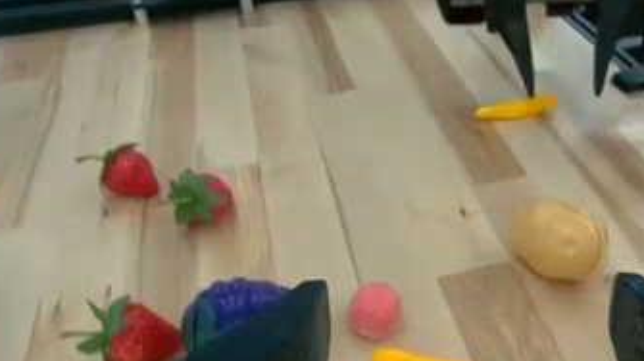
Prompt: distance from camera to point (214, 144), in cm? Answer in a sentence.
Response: The z-distance from the camera to point (214, 144) is 48.3 cm.

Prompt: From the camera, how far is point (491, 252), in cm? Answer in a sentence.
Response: The range from the camera to point (491, 252) is 36.1 cm.

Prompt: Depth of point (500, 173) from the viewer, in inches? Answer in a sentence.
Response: Measured from the camera, point (500, 173) is 16.6 in away.

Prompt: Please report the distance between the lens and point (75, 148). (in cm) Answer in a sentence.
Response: Point (75, 148) lies at roughly 49.5 cm from the camera.

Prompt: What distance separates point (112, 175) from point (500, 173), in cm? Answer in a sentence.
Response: In the real scene, point (112, 175) and point (500, 173) are separated by 25.8 cm, point to point.

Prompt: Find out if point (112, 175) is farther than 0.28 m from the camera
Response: Yes

